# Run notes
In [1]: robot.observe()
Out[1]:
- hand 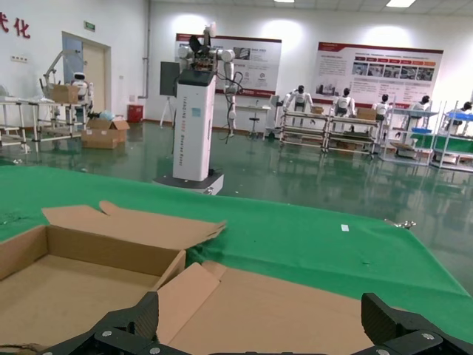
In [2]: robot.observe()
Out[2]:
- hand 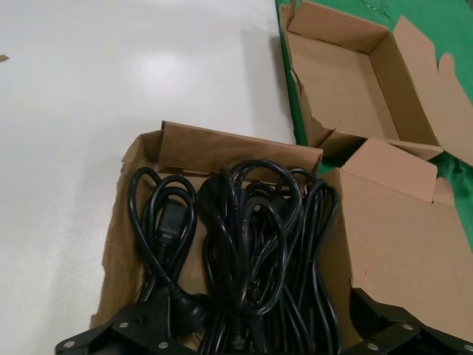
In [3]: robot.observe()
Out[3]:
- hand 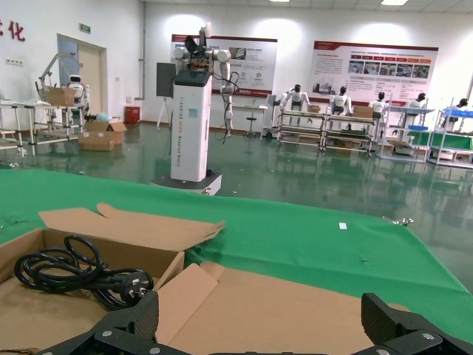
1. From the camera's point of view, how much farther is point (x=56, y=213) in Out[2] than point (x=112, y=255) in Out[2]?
~0.05 m
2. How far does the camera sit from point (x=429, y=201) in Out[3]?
~3.38 m
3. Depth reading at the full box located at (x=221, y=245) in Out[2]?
~0.25 m
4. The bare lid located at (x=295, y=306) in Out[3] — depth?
~0.40 m
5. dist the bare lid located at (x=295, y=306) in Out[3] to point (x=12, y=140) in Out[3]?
~5.28 m
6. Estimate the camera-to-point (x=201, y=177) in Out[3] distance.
~2.69 m
